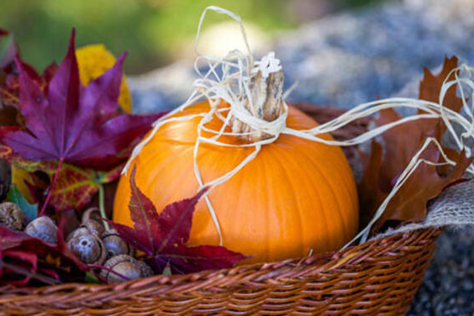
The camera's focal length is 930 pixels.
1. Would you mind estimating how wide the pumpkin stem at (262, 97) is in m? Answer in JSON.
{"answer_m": 0.021}
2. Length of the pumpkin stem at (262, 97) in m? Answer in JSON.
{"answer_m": 0.046}
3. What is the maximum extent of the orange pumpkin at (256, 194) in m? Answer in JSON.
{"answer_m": 0.115}
